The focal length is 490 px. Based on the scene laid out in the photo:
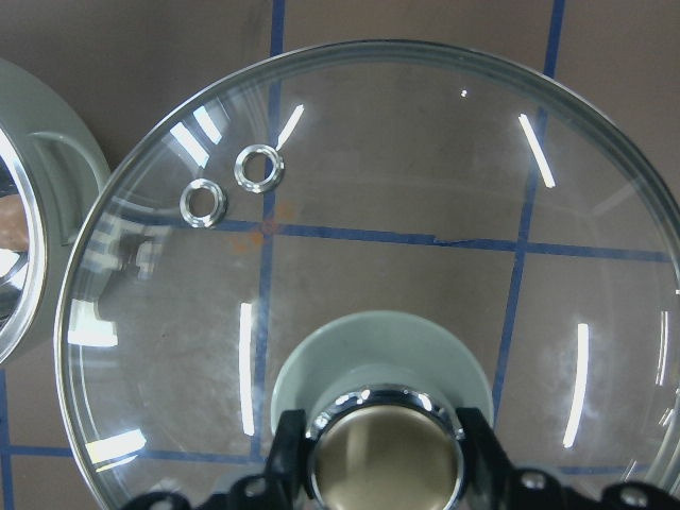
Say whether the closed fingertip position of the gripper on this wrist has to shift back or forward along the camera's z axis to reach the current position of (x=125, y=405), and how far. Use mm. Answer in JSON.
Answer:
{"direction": "forward", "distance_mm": 50}

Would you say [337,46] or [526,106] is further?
[526,106]

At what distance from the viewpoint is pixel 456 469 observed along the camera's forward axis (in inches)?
5.11

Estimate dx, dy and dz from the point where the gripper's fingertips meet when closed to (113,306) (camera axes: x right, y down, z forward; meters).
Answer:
(-0.109, -0.037, 0.046)

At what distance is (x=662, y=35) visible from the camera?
426 millimetres

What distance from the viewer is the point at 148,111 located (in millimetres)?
417

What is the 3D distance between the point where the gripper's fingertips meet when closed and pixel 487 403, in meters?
0.04

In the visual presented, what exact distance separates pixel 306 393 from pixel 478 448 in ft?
0.18

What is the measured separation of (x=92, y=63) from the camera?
1.333 ft

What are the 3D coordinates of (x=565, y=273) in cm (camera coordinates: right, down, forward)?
(19.4, 1.9, 43.5)

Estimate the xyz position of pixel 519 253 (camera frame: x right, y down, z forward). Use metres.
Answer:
(0.160, 0.002, 0.454)

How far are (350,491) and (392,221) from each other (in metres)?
0.33

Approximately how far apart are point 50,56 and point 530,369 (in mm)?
491

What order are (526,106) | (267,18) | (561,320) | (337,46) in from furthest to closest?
1. (561,320)
2. (267,18)
3. (526,106)
4. (337,46)

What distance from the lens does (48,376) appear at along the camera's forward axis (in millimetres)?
463

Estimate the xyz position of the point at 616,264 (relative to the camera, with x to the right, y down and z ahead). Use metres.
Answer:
(0.227, 0.010, 0.411)

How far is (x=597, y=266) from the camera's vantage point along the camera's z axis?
1.370 ft

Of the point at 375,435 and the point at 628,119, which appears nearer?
the point at 375,435

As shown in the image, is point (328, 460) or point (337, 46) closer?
point (328, 460)

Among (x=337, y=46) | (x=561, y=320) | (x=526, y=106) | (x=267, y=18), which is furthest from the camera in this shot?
(x=561, y=320)

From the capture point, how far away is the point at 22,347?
333 mm

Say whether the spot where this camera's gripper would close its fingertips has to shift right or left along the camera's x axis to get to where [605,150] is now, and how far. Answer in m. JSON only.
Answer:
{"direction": "right", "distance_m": 0.093}

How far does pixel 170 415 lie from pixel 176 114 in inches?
5.48

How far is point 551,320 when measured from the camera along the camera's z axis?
438 mm

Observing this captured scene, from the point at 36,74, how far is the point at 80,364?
32.7cm

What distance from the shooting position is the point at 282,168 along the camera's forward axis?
25.2 centimetres

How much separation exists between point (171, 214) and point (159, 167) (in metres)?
0.03
